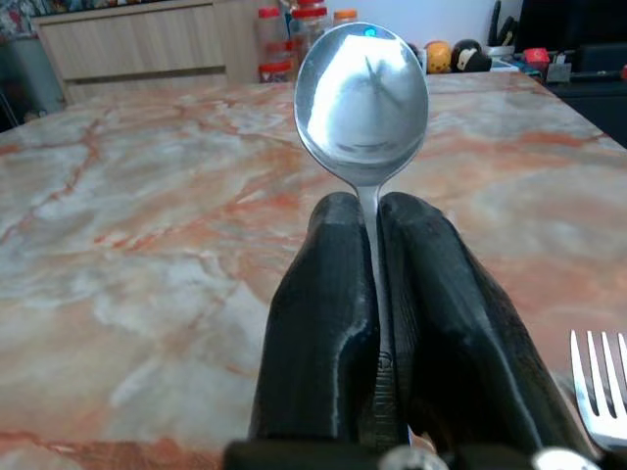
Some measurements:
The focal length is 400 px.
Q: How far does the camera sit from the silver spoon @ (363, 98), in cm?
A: 11.5 cm
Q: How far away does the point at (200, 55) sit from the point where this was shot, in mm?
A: 1049 mm
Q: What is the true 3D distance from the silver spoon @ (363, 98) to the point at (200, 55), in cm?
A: 107.6 cm
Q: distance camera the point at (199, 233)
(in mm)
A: 308 mm
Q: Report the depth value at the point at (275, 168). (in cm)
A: 40.7 cm
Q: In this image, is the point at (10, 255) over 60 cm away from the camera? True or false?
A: False
